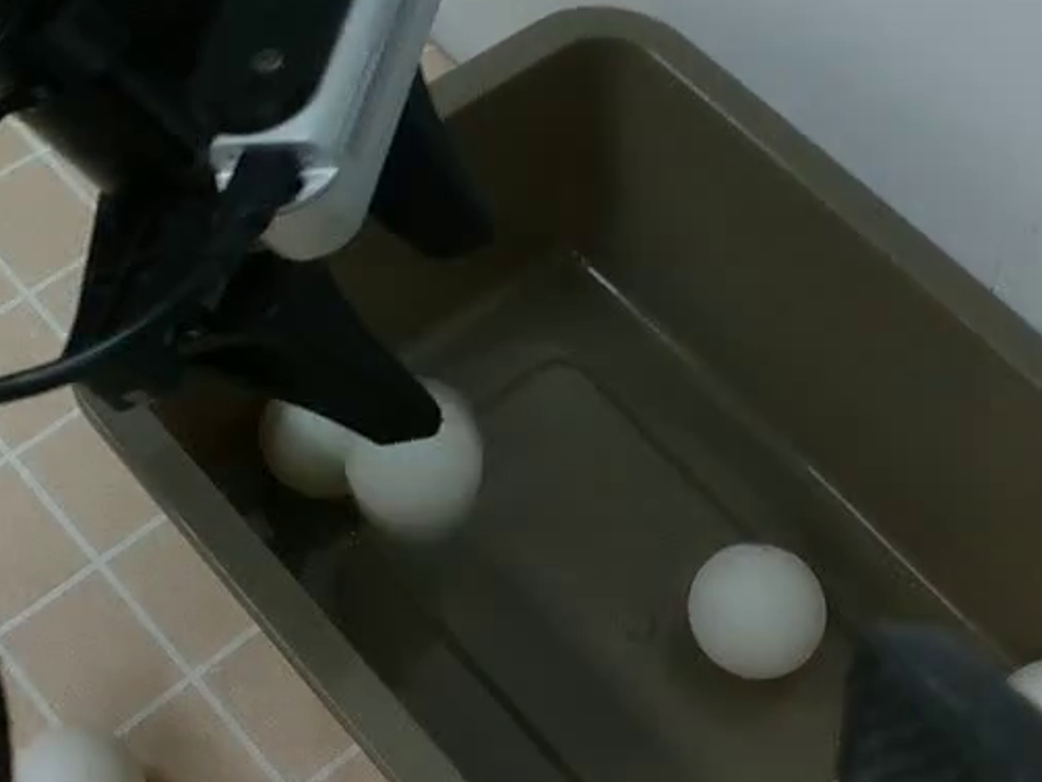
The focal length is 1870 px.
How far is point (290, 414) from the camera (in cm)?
58.3
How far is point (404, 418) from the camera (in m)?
0.45
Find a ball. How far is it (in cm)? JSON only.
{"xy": [755, 598], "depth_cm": 55.1}
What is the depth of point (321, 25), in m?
0.34
